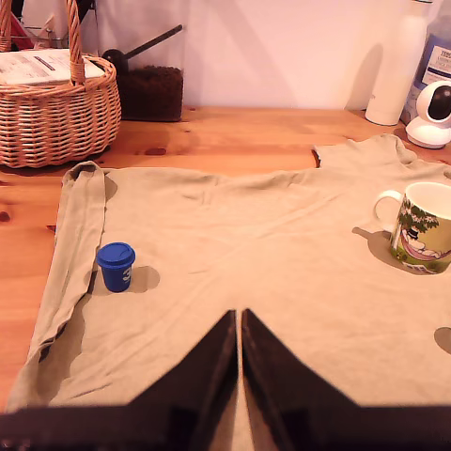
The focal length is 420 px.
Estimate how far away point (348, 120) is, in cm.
88.1
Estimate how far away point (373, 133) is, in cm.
83.6
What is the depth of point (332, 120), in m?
0.87
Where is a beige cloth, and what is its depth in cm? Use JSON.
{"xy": [286, 244], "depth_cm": 50.6}
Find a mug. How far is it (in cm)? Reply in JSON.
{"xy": [438, 216], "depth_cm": 44.7}
